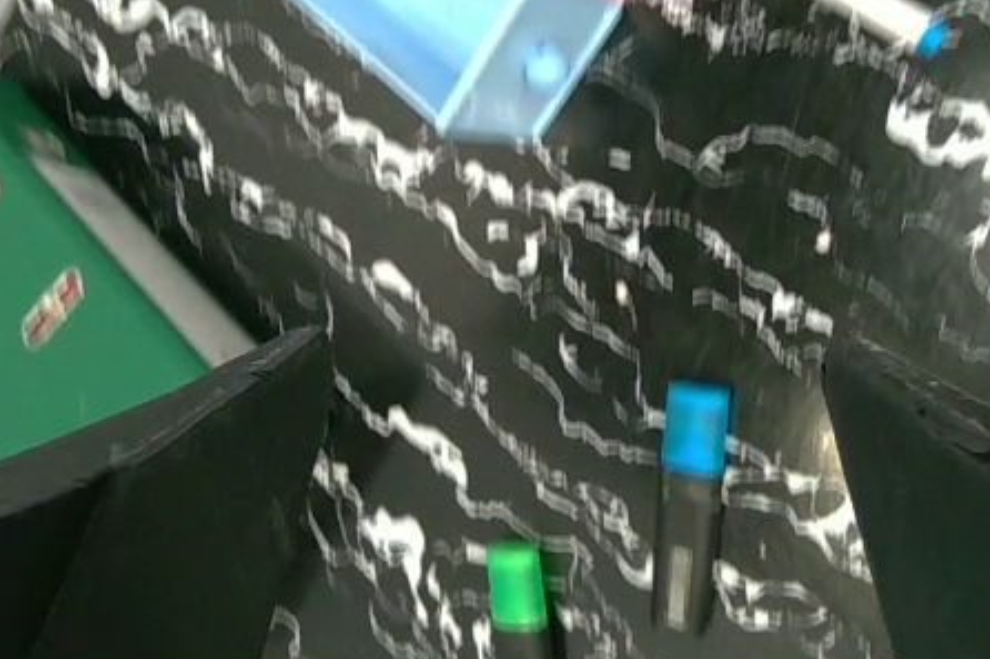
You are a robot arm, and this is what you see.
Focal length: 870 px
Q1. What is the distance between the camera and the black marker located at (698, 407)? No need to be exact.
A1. Roughly 36 centimeters.

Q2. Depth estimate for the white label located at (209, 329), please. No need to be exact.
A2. 43 centimeters or so.

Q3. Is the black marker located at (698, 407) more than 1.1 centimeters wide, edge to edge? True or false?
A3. True

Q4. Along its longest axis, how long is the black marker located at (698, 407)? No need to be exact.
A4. About 10 centimeters, I think.

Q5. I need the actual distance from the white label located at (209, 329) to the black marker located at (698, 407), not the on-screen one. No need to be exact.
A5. roughly 24 centimeters

